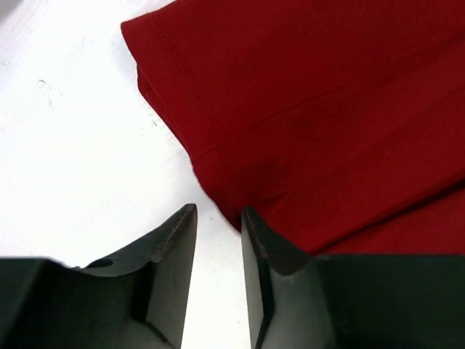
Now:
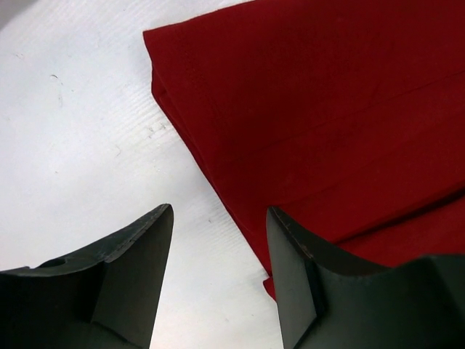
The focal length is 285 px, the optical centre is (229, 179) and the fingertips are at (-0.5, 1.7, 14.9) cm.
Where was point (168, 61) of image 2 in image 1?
[146, 49]
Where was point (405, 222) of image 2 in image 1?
[422, 208]
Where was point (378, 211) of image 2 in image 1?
[390, 198]
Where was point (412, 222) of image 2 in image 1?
[430, 206]
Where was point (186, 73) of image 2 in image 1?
[166, 61]
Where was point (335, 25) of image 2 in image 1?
out of view
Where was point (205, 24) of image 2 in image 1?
[183, 7]
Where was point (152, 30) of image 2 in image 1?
[129, 20]
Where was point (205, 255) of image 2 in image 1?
[210, 255]
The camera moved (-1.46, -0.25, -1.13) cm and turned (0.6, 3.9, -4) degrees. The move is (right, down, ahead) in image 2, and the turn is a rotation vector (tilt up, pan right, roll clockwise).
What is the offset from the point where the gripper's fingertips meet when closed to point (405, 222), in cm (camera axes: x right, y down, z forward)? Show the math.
Same point in image 1: (422, 208)
Lens distortion: small
Corrected for the turn = (422, 208) rotated by (-0.6, -3.9, 4) degrees = (393, 222)
Shift in x = 393 − 405 = -12 px
Pixels from centre = 393 − 229 = 164 px
Depth = (focal length × move right − pixels from centre × move ahead) / shift = (285 × (-1.46) − 164 × (-1.13)) / (-12) = (-416.1 − (-185.32)) / (-12) = -230.78 / (-12) = 19.2 cm
Right of the camera ≈ 12.0 cm
Down from the camera ≈ 3.0 cm
Offset = (right, down, depth) − fingertips = (12.0, 3.0, 19.2) − (-0.5, 1.7, 14.9) = (12.5, 1.3, 4.3) cm
Is that point where the fingertips would close? no
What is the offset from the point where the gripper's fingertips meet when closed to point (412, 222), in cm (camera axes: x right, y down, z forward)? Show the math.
Same point in image 1: (430, 206)
Lens distortion: small
Corrected for the turn = (430, 206) rotated by (-0.6, -3.9, 4) degrees = (400, 220)
Shift in x = 400 − 412 = -12 px
Pixels from centre = 400 − 229 = 171 px
Depth = (focal length × move right − pixels from centre × move ahead) / shift = (285 × (-1.46) − 171 × (-1.13)) / (-12) = (-416.1 − (-193.23)) / (-12) = -222.87 / (-12) = 18.6 cm
Right of the camera ≈ 12.1 cm
Down from the camera ≈ 2.8 cm
Offset = (right, down, depth) − fingertips = (12.1, 2.8, 18.6) − (-0.5, 1.7, 14.9) = (12.6, 1.1, 3.7) cm
Is that point where the fingertips would close? no
